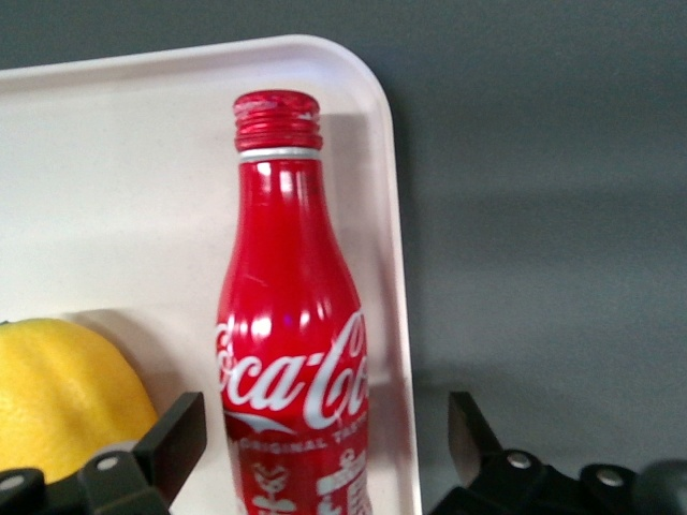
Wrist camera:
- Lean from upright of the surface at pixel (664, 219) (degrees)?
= 90
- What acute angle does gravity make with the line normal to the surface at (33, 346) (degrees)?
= 57
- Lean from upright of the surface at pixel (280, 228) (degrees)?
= 77
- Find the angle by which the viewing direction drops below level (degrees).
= 81
